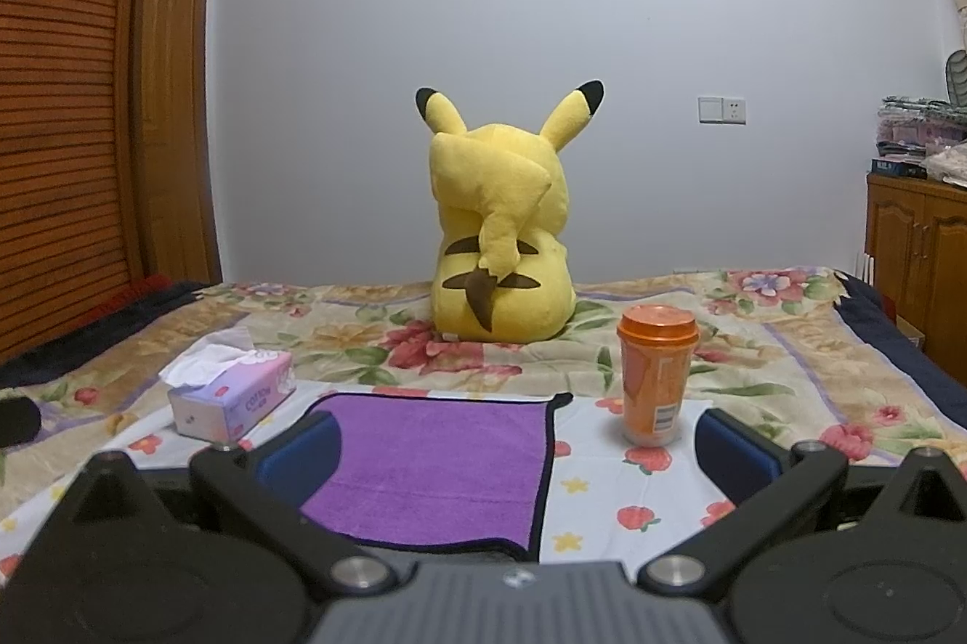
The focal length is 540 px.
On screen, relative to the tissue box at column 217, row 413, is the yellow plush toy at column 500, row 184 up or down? up
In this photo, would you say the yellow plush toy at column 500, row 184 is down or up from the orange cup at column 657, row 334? up
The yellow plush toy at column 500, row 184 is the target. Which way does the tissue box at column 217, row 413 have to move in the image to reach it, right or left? right
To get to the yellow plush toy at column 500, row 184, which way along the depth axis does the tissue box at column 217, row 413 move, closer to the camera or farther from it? farther
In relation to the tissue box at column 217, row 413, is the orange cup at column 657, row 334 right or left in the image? right
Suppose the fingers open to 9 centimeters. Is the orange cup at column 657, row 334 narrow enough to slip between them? yes
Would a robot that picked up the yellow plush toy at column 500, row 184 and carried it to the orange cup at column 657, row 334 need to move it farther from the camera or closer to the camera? closer
